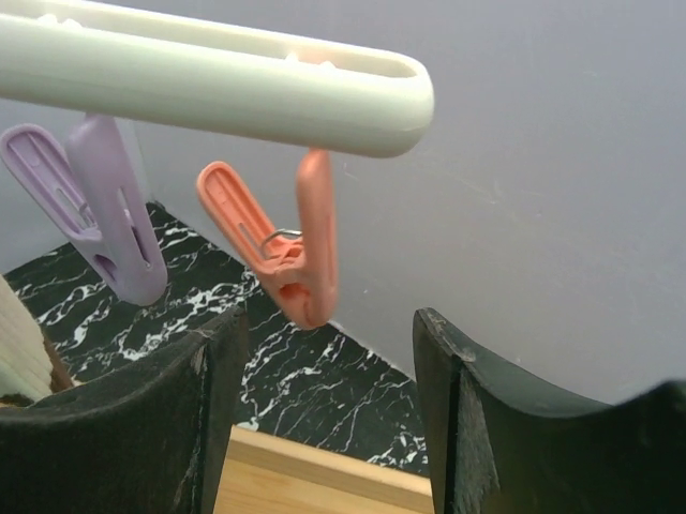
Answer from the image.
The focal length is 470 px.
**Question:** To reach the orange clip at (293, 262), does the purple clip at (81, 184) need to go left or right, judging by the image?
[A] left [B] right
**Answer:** [B]

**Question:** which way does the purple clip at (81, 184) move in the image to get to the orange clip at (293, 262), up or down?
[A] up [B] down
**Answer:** [B]

